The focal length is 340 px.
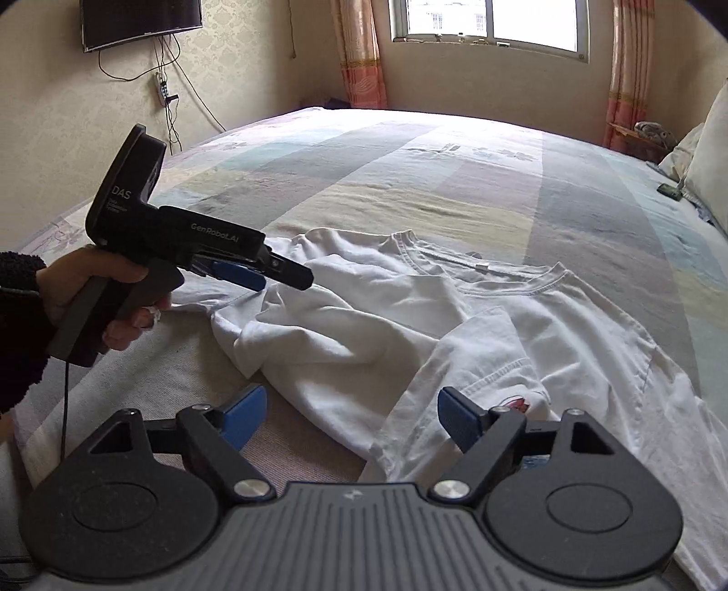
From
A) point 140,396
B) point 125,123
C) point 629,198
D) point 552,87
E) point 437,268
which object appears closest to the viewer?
point 140,396

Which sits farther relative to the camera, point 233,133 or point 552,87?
point 552,87

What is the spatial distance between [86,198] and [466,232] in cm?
173.2

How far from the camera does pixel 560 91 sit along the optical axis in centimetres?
153.6

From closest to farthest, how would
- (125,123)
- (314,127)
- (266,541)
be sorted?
1. (266,541)
2. (314,127)
3. (125,123)

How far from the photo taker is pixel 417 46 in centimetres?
183.4

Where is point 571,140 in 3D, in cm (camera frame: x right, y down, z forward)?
(85.6, -68.0, 100.0)

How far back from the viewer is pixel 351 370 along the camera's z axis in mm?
259

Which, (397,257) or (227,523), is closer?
(227,523)

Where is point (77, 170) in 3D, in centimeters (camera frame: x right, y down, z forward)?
(-132.6, -69.0, 111.7)

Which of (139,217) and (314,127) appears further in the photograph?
(314,127)

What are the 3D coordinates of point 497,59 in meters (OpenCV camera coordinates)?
(0.960, -1.693, 1.639)

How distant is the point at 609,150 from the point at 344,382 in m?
1.454

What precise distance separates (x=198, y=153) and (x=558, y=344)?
1.144 m

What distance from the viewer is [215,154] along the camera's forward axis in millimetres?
900

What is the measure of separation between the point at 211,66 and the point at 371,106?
3.781 ft

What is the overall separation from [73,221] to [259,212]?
679 mm

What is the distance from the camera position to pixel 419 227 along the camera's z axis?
44.1cm

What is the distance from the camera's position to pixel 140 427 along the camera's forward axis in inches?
2.81

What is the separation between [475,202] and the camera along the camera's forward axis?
0.495 meters

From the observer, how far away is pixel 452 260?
1.224 feet

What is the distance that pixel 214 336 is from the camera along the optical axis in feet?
1.014

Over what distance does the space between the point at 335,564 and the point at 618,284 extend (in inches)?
17.14
